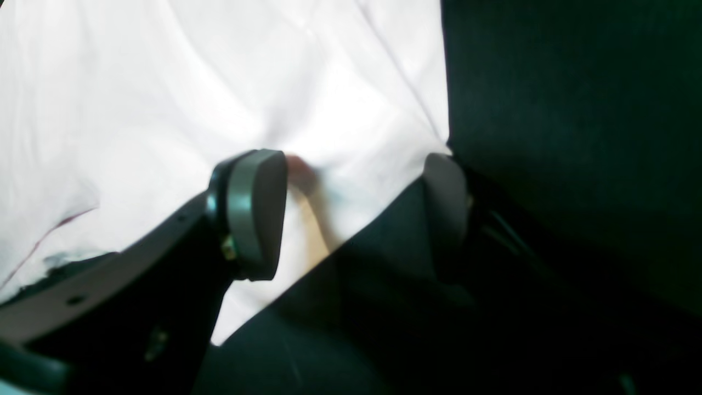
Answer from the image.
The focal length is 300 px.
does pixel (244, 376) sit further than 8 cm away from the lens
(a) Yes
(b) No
(a) Yes
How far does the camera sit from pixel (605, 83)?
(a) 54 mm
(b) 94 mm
(b) 94 mm
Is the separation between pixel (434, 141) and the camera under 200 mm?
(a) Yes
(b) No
(a) Yes
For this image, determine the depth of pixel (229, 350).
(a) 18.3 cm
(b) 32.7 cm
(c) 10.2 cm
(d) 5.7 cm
(a) 18.3 cm
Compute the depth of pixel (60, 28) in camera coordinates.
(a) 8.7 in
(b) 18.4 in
(a) 8.7 in
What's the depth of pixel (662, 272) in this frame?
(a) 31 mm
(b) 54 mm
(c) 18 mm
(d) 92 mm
(d) 92 mm
